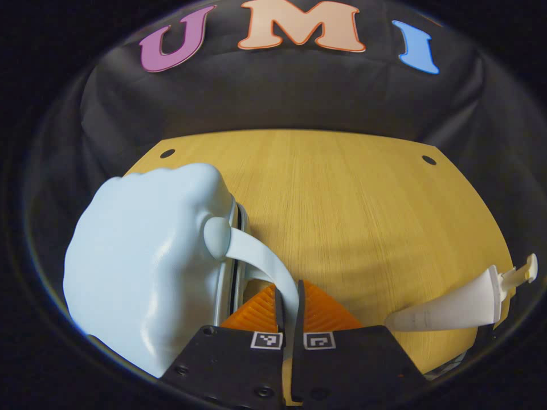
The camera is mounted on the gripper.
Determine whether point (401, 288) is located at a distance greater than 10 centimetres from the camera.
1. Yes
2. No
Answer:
1
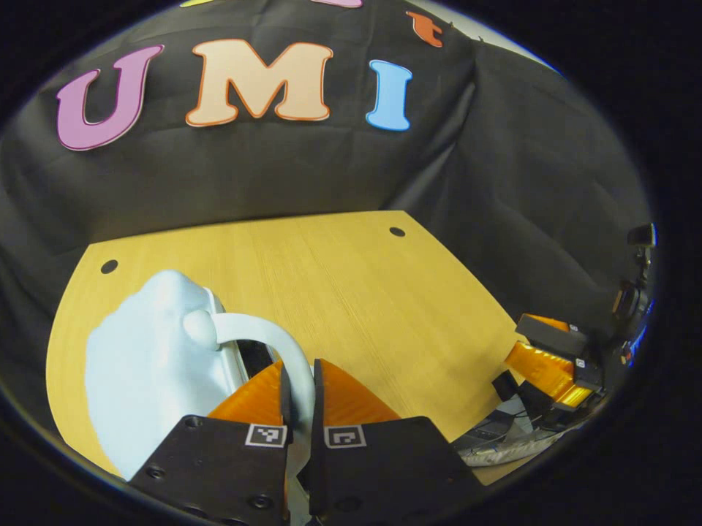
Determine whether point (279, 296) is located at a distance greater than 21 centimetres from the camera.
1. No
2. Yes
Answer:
2
